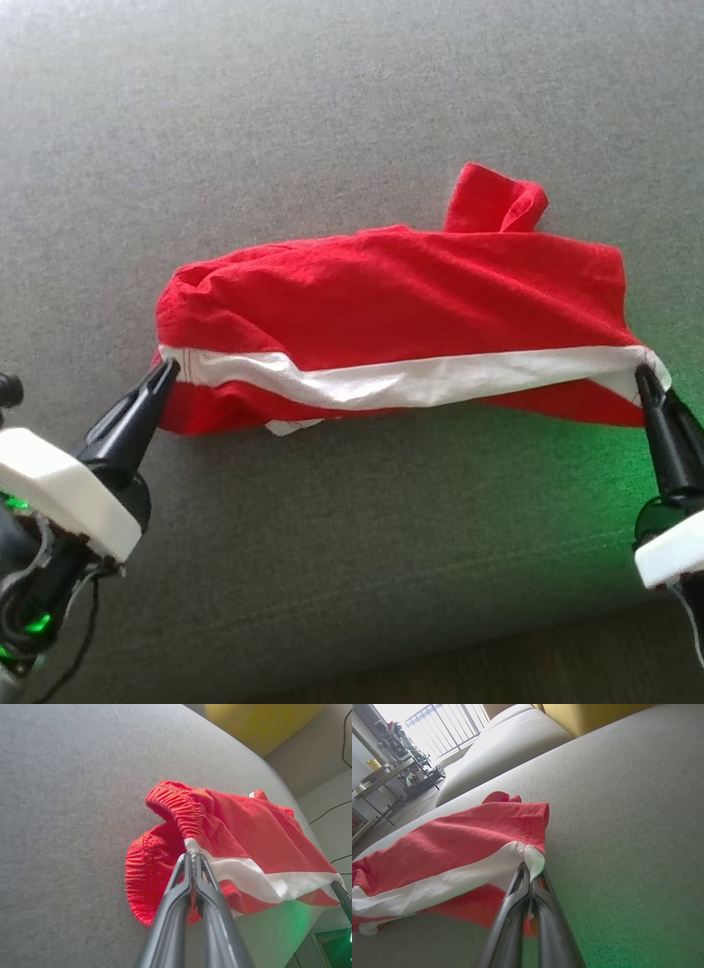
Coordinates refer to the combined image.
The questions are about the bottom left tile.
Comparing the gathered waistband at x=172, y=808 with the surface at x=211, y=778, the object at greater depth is the surface at x=211, y=778.
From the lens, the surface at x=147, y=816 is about 16.4 cm away.
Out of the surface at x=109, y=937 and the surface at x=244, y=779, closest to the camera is the surface at x=109, y=937.
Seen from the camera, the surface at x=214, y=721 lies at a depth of 63.7 cm.
